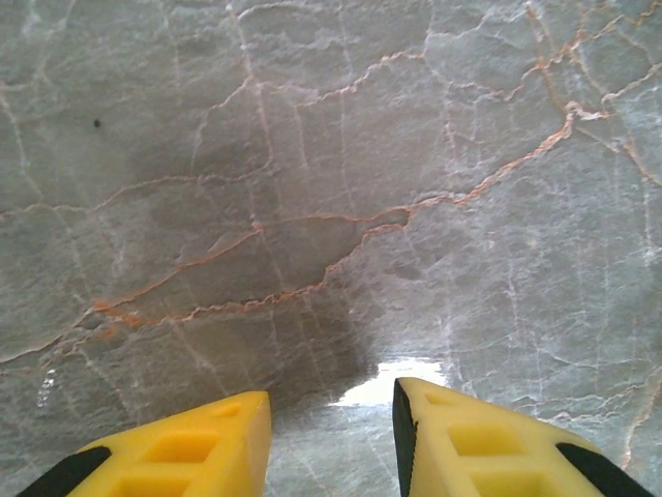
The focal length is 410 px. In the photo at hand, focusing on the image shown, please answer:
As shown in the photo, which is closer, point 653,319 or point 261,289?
point 261,289

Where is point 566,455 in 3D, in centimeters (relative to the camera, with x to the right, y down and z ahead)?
(3.6, 3.1, 6.0)

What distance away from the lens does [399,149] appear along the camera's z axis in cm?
9.7

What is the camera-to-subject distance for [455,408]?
0.251 ft

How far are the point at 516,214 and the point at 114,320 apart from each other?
0.10m

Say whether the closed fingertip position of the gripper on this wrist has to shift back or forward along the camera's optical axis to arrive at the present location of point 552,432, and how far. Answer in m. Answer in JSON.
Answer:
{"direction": "back", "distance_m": 0.027}

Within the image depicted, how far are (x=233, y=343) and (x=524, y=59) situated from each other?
0.10 metres

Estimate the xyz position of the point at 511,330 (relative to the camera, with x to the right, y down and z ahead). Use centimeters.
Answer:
(5.3, 2.3, 11.5)

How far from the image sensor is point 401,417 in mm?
85

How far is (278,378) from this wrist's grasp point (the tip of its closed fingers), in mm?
14

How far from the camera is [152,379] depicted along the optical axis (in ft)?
0.30

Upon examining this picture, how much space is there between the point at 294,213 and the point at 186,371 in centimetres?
4.3

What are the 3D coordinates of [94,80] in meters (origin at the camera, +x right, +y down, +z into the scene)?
(-0.045, -0.033, 0.078)

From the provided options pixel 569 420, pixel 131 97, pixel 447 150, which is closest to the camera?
pixel 131 97

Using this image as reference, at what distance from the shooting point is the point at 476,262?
10.8 cm

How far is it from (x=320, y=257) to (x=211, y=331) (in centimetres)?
3.0

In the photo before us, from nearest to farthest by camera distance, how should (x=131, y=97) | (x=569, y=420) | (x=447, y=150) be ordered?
1. (x=131, y=97)
2. (x=447, y=150)
3. (x=569, y=420)

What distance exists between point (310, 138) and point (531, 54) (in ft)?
0.20

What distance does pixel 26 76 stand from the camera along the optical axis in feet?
0.25

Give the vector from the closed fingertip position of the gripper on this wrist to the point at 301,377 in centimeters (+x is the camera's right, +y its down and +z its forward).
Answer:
(-0.7, -0.3, 0.6)

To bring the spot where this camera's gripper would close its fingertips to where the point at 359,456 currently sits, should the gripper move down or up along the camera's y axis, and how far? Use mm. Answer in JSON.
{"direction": "down", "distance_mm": 20}

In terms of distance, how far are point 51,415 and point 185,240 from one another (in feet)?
0.15

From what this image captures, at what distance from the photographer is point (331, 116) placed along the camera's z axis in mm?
91

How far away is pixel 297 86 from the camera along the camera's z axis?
0.290 feet

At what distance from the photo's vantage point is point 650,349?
0.13m

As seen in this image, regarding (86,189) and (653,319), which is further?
(653,319)

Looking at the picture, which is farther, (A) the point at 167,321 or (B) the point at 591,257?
(B) the point at 591,257
